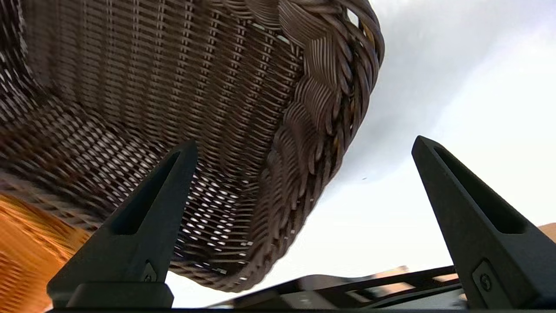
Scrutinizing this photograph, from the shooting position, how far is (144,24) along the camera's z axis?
0.792 ft

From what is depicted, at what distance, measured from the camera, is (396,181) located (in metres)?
0.269

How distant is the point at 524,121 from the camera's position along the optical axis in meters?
0.225

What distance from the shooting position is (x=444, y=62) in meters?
0.218

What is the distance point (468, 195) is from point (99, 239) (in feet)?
0.356

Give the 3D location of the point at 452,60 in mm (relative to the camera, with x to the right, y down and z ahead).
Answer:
(135, -75, 216)

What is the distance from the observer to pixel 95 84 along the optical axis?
0.275m

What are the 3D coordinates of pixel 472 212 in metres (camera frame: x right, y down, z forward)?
(0.058, 0.017, 0.084)

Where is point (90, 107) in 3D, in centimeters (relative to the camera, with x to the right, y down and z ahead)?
(-19.3, -5.1, 28.5)

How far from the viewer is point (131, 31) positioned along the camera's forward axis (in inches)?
9.70

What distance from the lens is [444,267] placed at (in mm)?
297

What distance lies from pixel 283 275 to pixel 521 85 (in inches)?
11.99

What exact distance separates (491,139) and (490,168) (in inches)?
1.10

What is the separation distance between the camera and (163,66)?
25.5 centimetres

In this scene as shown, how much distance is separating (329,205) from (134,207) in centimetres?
23.4

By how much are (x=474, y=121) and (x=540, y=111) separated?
4.5 cm

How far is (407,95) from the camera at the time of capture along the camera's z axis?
9.22 inches

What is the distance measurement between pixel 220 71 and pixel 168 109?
0.067 metres
